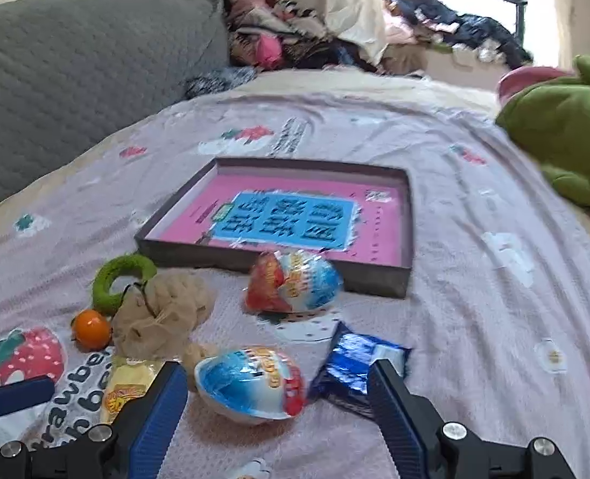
The estimated depth of point (554,316) from the camera is 0.244 m.
The estimated depth of point (104,97) from the camera is 0.882 m.
The estimated depth of point (260,124) from the camera is 0.729 m.
The estimated depth of point (139,238) from the camera is 0.346 m.
The estimated depth of point (310,340) from the camera is 0.250 m.
The estimated depth of point (92,390) from the camera is 0.204 m.
